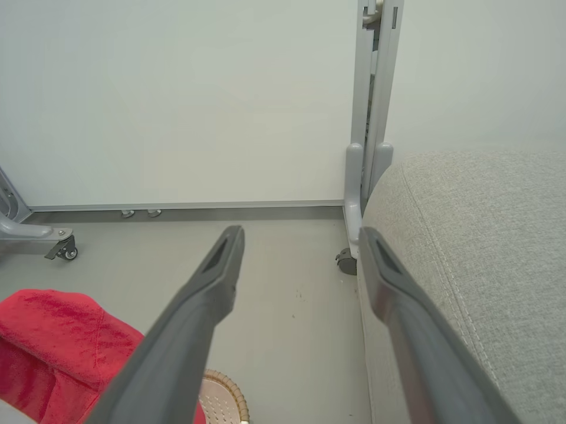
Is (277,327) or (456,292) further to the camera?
(277,327)

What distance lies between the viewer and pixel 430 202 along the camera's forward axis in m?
0.31

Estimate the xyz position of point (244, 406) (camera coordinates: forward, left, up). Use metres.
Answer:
(0.330, 0.044, -0.223)

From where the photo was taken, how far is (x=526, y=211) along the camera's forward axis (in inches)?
9.98

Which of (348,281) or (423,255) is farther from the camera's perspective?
(348,281)

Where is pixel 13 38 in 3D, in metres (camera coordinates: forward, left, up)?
(0.591, 0.568, 0.366)

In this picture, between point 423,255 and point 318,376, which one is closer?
point 423,255

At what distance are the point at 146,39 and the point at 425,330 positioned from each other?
706 mm

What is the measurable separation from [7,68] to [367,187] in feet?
2.86

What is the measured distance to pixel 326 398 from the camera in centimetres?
46.7

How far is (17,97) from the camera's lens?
0.67 metres

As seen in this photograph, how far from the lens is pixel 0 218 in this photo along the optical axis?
751 millimetres

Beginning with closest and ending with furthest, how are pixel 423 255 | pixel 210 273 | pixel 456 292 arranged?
pixel 210 273
pixel 456 292
pixel 423 255

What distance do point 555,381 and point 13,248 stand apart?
117.0 centimetres

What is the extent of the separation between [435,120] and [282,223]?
46.1 centimetres

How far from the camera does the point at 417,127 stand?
64.1 cm

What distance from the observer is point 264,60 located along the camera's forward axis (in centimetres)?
58.9

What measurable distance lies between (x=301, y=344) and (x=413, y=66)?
0.59 m

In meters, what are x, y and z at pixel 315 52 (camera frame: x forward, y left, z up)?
(0.573, -0.066, 0.320)

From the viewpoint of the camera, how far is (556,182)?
0.28 metres

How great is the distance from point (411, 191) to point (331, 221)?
473 millimetres

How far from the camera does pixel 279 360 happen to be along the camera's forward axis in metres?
0.52

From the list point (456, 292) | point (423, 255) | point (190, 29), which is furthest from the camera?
point (190, 29)
